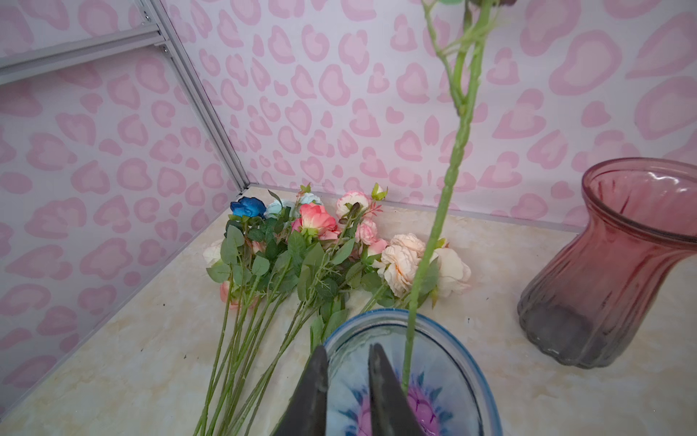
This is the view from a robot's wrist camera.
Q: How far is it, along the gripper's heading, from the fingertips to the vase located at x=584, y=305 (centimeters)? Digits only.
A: 12.4
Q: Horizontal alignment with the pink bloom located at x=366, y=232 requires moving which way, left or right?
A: right
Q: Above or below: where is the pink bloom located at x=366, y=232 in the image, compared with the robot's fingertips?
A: Above
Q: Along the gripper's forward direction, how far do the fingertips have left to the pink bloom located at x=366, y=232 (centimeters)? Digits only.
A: 30.7
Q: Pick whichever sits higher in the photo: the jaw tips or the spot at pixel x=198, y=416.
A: The jaw tips
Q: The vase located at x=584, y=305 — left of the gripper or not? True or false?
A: False
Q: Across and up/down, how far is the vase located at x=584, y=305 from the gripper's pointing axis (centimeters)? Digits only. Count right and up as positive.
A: (25.0, -10.1)
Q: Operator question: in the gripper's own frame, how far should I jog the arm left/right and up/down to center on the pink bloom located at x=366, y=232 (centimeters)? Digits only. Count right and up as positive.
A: (3.9, -12.3)
